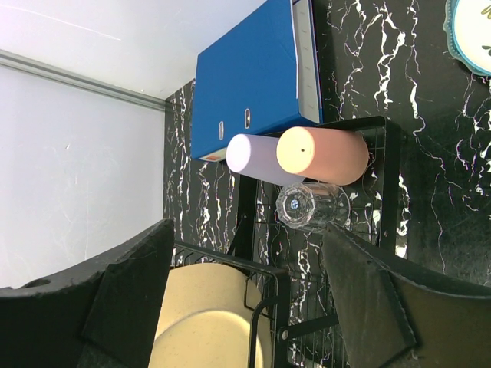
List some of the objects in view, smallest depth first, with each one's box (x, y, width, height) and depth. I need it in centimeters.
beige plate: [150, 263, 122, 105], 22.6 cm
clear glass cup: [276, 182, 74, 50], 41.2 cm
black metal dish rack: [173, 117, 231, 251], 57.1 cm

